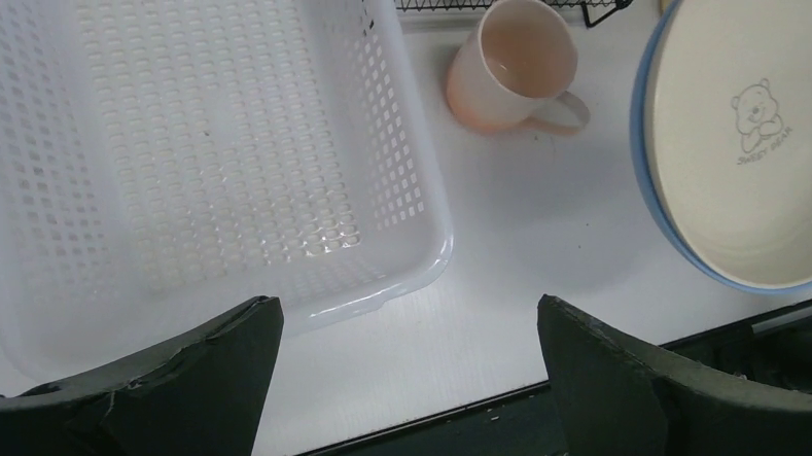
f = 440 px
camera depth of the translucent white perforated plastic tray located at [205, 172] - 36.9 centimetres
fingertips to the pink ceramic mug located at [514, 64] - 35.9 centimetres
left/right shift for the translucent white perforated plastic tray located at [205, 172] - 16.1 centimetres left
